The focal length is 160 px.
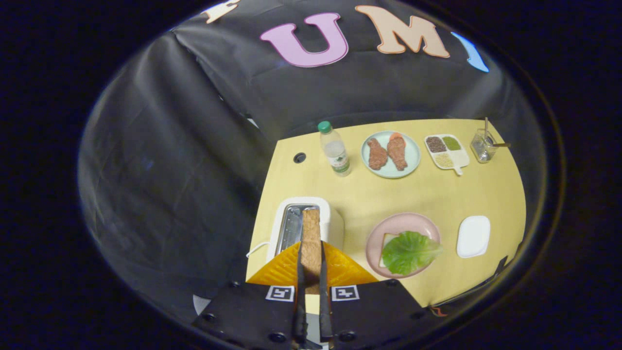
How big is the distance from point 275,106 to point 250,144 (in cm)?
25.4

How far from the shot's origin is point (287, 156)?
68.7 centimetres

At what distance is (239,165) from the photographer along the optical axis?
70.9 centimetres

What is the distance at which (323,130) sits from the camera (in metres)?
0.358

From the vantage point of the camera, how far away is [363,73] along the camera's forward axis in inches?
18.98

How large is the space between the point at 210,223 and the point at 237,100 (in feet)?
2.138

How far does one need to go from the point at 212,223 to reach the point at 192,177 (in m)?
0.238

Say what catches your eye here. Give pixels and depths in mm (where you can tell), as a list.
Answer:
- white toaster (330, 218): 297 mm
- yellow table (437, 194): 379 mm
- pink round plate (388, 228): 375 mm
- white rectangular tray (473, 236)
- green lettuce leaf (410, 251): 308 mm

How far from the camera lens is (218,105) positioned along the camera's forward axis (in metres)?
0.547

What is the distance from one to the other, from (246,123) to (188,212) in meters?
0.554

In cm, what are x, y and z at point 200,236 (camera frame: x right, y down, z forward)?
(-47.1, 26.1, 48.8)

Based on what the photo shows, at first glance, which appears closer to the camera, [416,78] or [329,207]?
[329,207]

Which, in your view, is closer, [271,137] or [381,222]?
[381,222]

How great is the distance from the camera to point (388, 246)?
34.3 centimetres

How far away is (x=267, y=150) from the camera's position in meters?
0.860

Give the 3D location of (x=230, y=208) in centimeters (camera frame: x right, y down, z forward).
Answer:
(-38.4, 14.2, 64.0)

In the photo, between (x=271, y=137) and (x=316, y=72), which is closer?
(x=316, y=72)

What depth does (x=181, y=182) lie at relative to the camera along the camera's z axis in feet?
1.410
